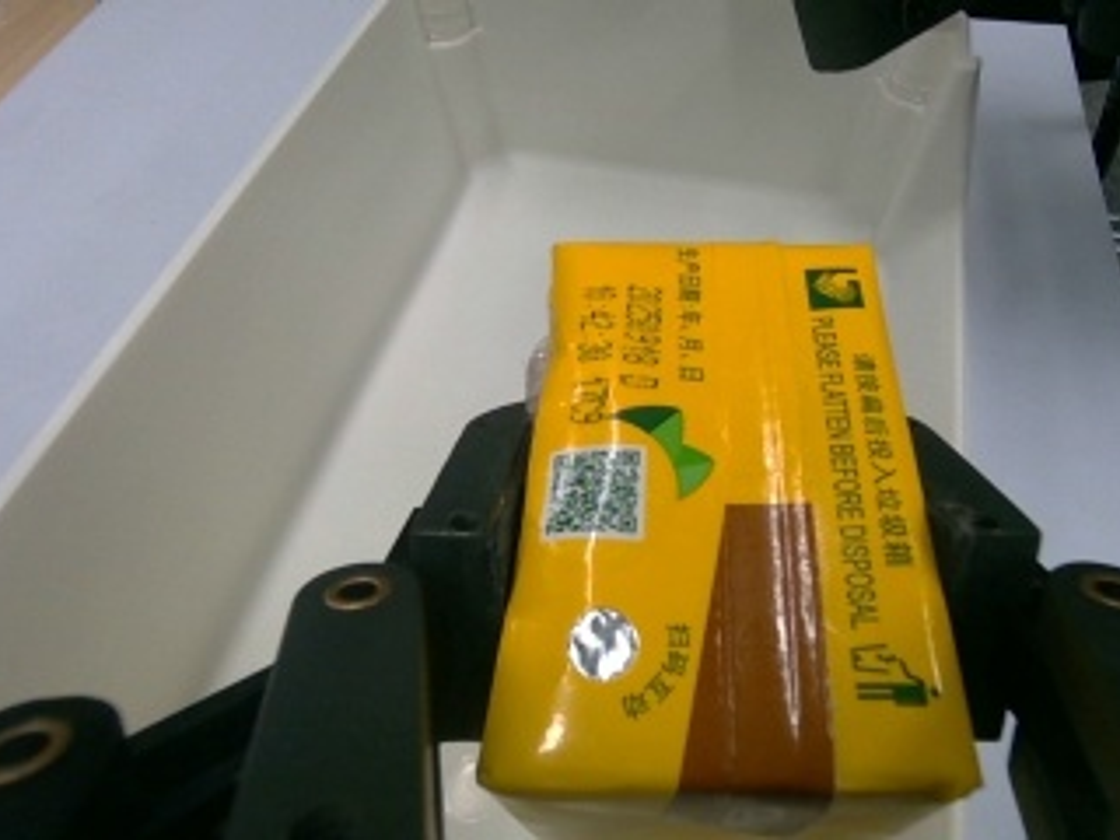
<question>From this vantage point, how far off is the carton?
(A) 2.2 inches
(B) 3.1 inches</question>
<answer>B</answer>
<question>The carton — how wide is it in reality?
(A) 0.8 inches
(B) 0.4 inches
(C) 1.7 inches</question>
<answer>C</answer>
